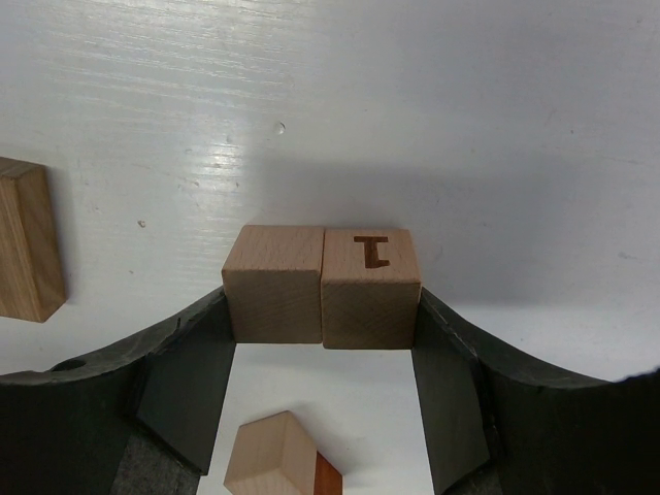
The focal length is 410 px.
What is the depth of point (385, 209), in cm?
14.3
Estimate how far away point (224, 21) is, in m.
0.116
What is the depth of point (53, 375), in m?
0.066
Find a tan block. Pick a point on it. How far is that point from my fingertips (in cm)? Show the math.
Where the fingertips would meet: pixel (323, 295), depth: about 14.9 cm
Tan block: pixel (273, 453), depth: about 17.8 cm
Ahead = object depth - fingertip depth = 17.8 - 14.9 = 2.9 cm
Right of the fingertips: about -2.3 cm
Down from the fingertips: about 7.4 cm
Total distance = sqrt(ahead^2 + right^2 + down^2) = sqrt(2.9^2 + (-2.3)^2 + 7.4^2) = 8.3 cm
